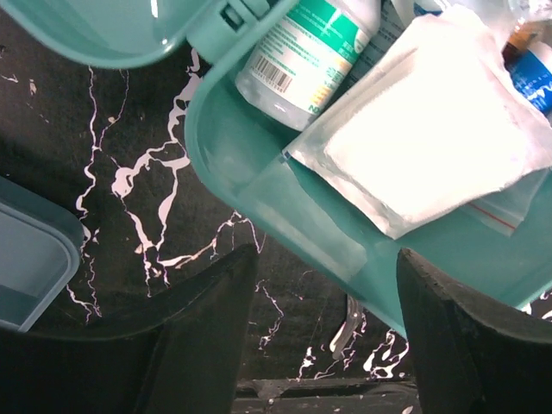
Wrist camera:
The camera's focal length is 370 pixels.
**In the camera image, if the gripper moves a little to the left, is it moving away from or toward the white gauze packet at pixel column 432, row 135?**
away from

**Is a small rightward camera yaw a good way to centre the white gauze packet at pixel column 432, row 135?**
yes

**Scanning the photo from top to bottom, do you reach the white gauze packet at pixel column 432, row 135 before the small bottle at pixel column 308, row 51?**
no

